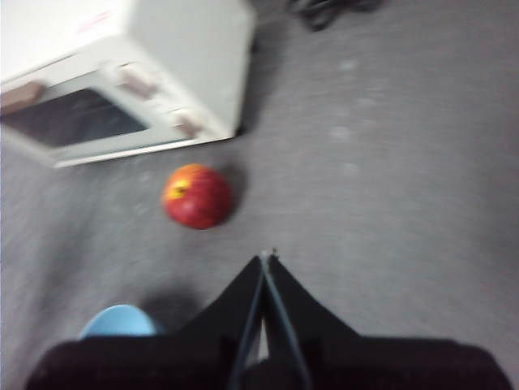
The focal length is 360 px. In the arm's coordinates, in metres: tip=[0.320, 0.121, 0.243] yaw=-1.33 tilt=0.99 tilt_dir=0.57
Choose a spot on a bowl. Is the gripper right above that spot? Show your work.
Bowl: pixel (117, 321)
Spot straight below the gripper: (381, 352)
Error right in the picture ≈ -0.275 m
Error up in the picture ≈ 0.041 m
Picture right, in the arm's axes = (cos(yaw), sin(yaw)) = (cos(-1.33), sin(-1.33)) = (0.238, -0.971)
Picture up, in the arm's axes = (-sin(yaw), cos(yaw)) = (0.971, 0.238)
Move = error right × picture right + error up × picture up = -0.275 × (0.238, -0.971) + 0.041 × (0.971, 0.238) = (-0.026, 0.277) m
New position = tip + move = (0.320, 0.121) + (-0.026, 0.277) = (0.294, 0.398) m
Distance to move = √((-0.026)² + 0.277²) = 0.278 m
Lined up (within 0.02 m)? 0.278 ≥ 0.02, so no
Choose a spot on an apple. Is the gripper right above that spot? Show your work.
Apple: pixel (197, 197)
Spot straight below the gripper: (381, 352)
Error right in the picture ≈ -0.158 m
Error up in the picture ≈ 0.151 m
Picture right, in the arm's axes = (cos(yaw), sin(yaw)) = (cos(-1.33), sin(-1.33)) = (0.238, -0.971)
Picture up, in the arm's axes = (-sin(yaw), cos(yaw)) = (0.971, 0.238)
Move = error right × picture right + error up × picture up = -0.158 × (0.238, -0.971) + 0.151 × (0.971, 0.238) = (0.109, 0.189) m
New position = tip + move = (0.320, 0.121) + (0.109, 0.189) = (0.429, 0.310) m
Distance to move = √(0.109² + 0.189²) = 0.218 m
Lined up (within 0.02 m)? 0.218 ≥ 0.02, so no
